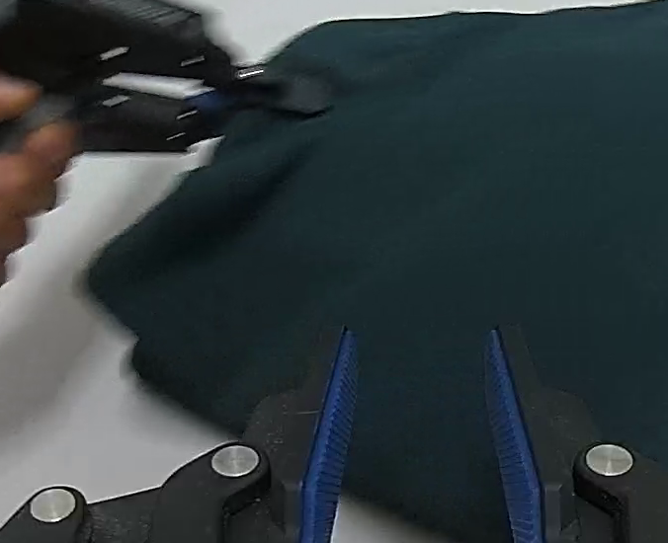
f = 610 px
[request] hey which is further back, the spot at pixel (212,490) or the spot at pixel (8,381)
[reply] The spot at pixel (8,381).
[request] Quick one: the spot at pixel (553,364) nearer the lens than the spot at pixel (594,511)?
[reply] No.
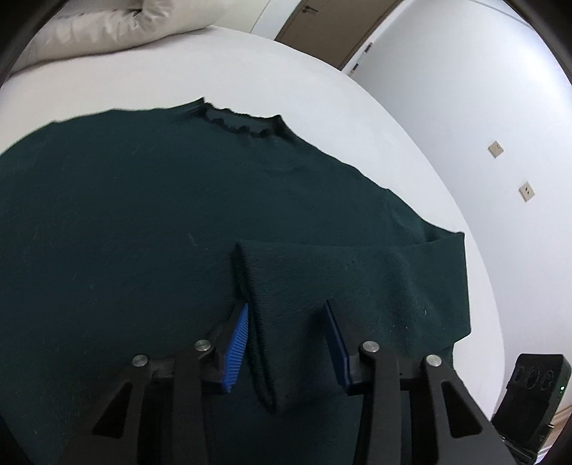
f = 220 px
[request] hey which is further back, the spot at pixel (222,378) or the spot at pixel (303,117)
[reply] The spot at pixel (303,117).
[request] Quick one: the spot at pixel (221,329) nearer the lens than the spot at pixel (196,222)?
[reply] Yes.
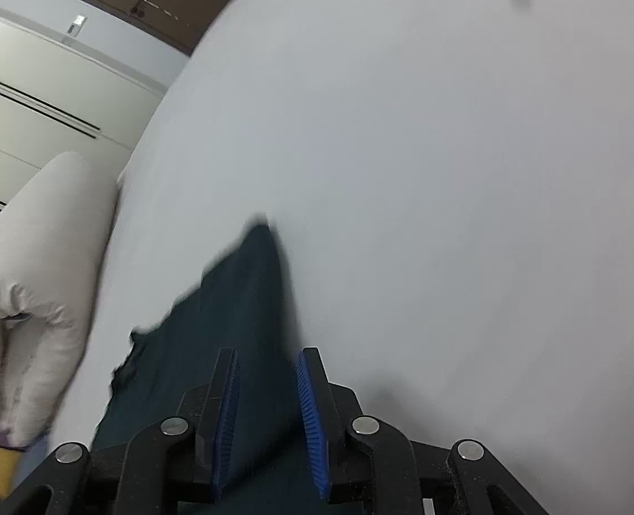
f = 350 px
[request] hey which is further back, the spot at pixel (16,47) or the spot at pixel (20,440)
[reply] The spot at pixel (16,47).
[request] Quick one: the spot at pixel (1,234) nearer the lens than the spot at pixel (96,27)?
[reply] Yes.
